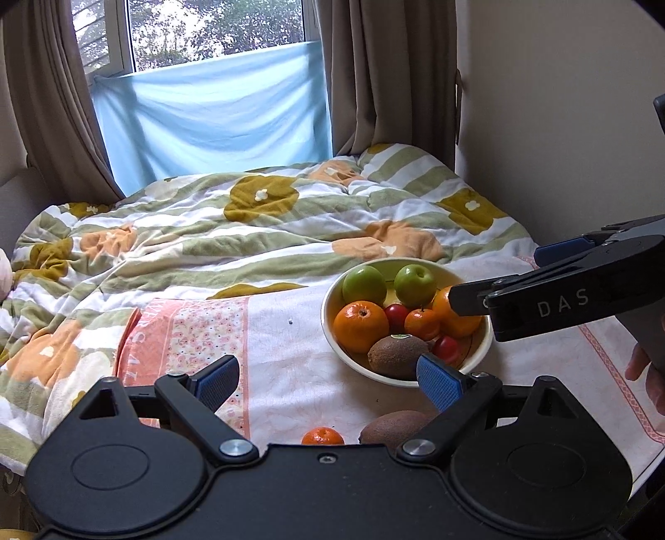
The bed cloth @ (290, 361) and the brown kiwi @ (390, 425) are 0.143 metres apart.
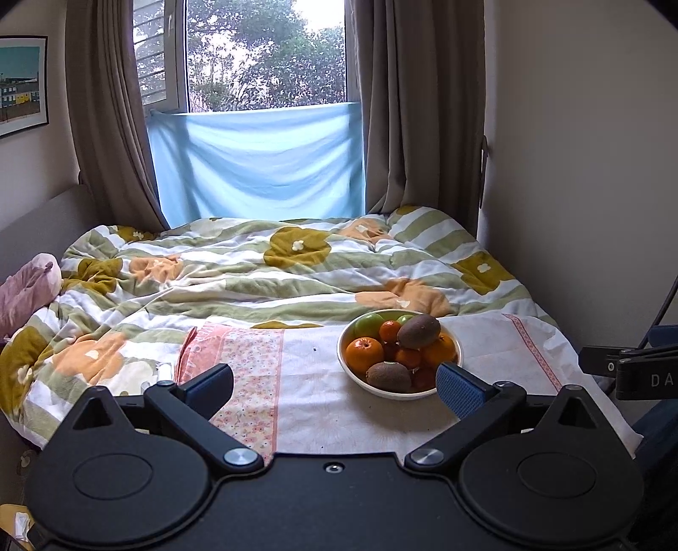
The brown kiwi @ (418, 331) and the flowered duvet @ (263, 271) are 0.759 metres apart.
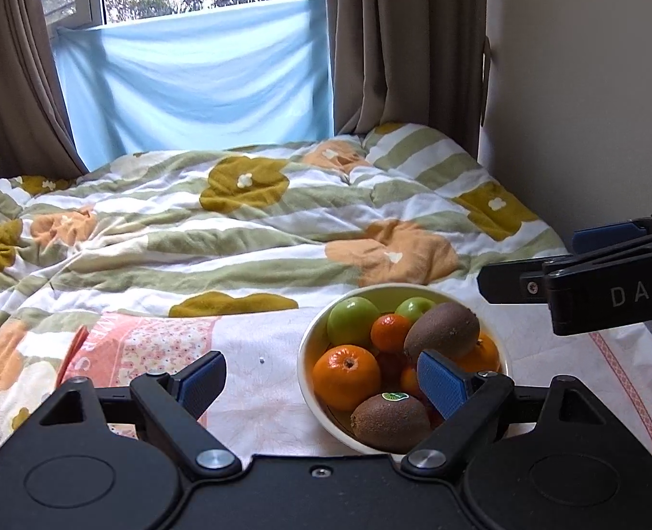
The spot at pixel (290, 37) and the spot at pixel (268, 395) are 1.388 metres apart.
